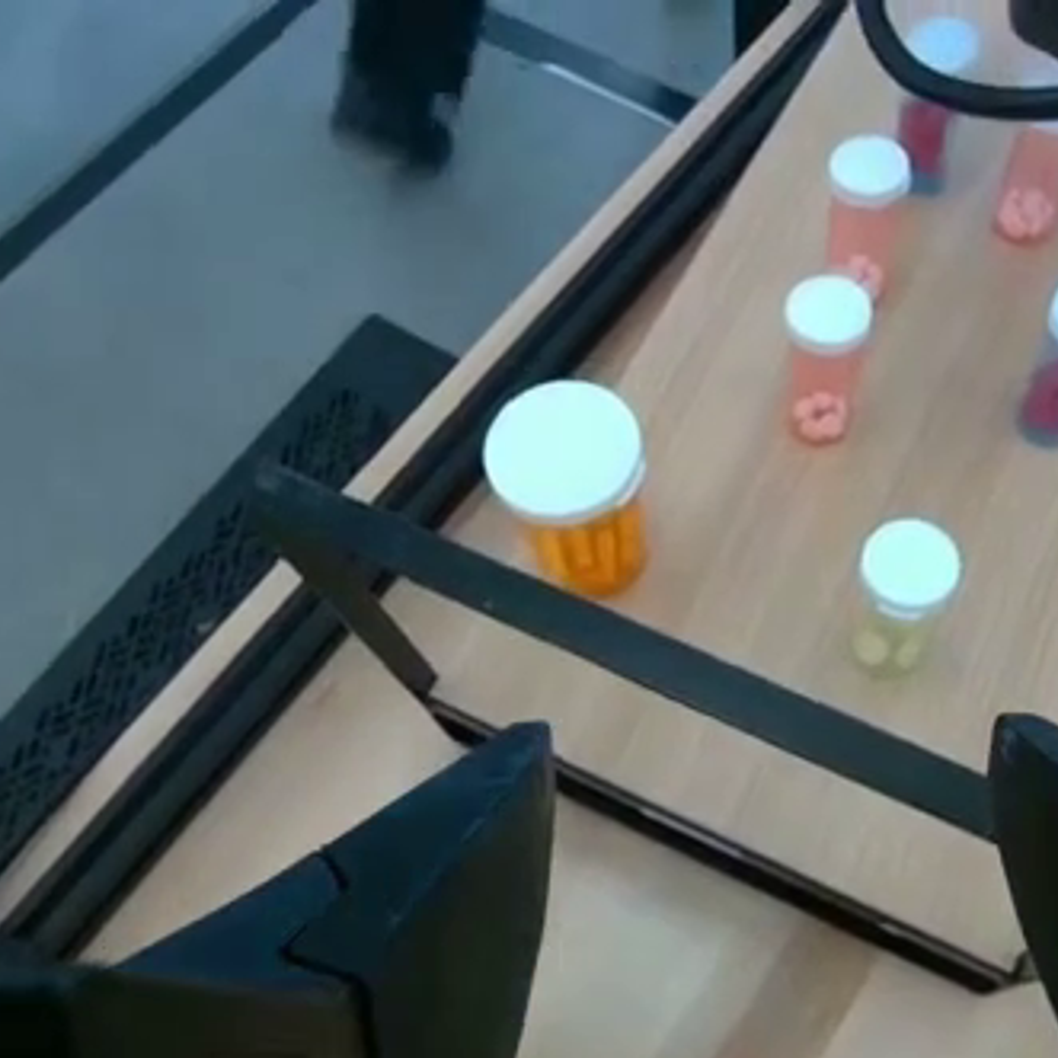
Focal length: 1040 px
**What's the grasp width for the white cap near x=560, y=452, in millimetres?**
45

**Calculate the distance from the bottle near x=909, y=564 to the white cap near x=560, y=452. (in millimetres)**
103

